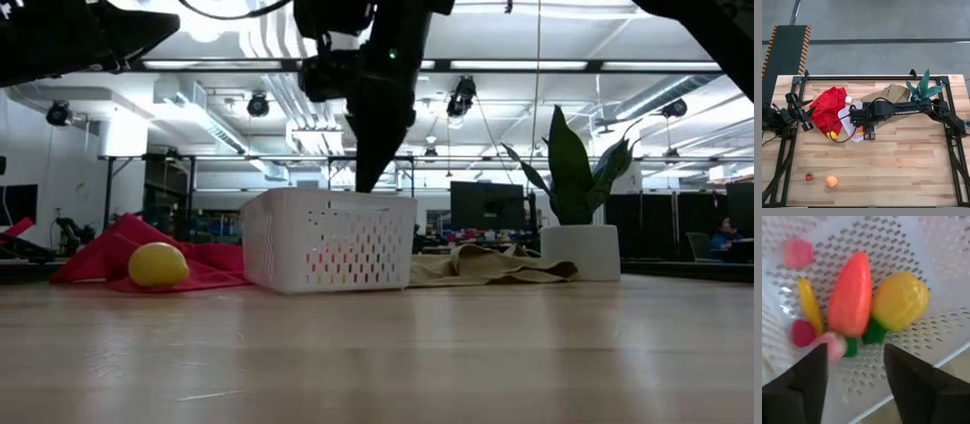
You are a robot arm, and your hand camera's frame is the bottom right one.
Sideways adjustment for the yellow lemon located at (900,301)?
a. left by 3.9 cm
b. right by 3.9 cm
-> b.
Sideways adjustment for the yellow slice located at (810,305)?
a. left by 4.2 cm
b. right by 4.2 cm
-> a.
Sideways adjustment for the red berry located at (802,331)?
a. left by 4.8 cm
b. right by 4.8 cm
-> a.
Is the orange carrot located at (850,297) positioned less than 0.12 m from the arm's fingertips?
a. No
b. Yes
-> b.
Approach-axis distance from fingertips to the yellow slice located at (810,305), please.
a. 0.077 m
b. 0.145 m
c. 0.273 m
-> a.
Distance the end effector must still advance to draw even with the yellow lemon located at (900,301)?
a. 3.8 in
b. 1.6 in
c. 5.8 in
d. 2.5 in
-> d.
